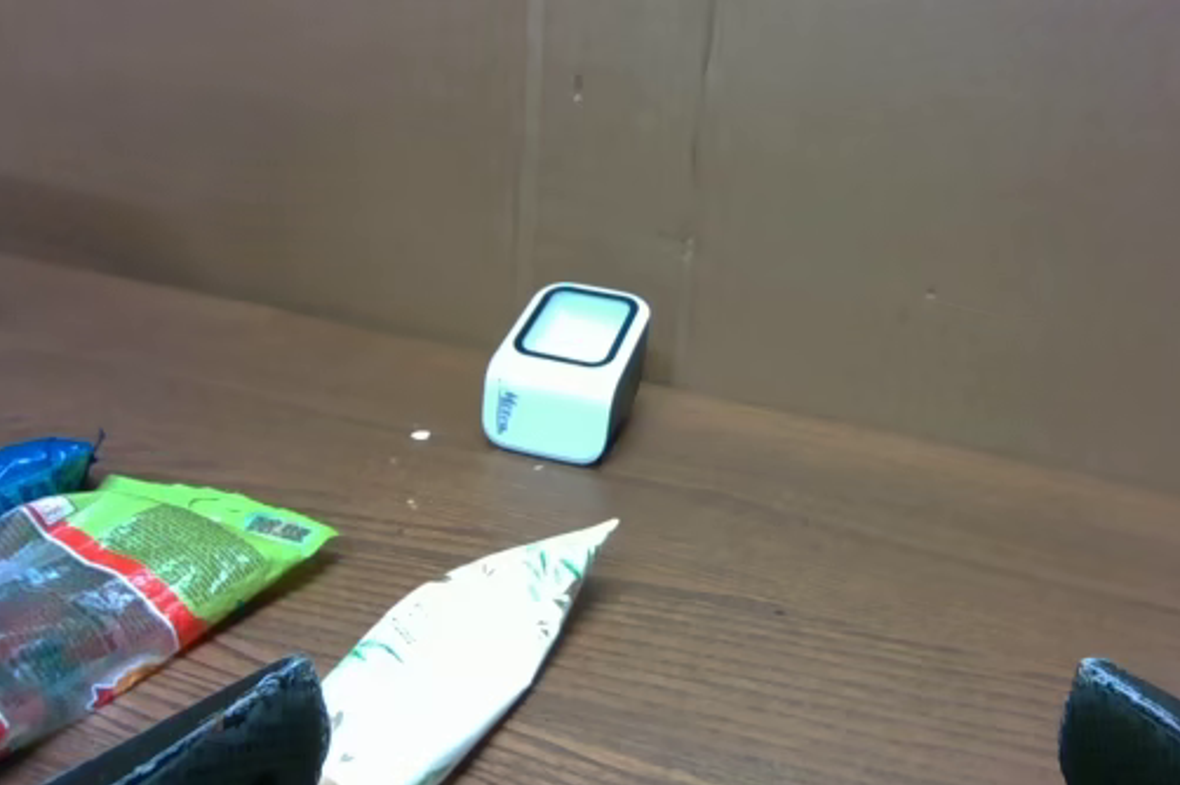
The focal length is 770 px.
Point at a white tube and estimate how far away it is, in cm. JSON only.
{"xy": [438, 671], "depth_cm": 29.4}
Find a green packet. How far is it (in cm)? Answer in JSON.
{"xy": [92, 584], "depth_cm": 31.6}
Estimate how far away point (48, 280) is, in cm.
72.7
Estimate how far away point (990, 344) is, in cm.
59.0
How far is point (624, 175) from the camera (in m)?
0.61
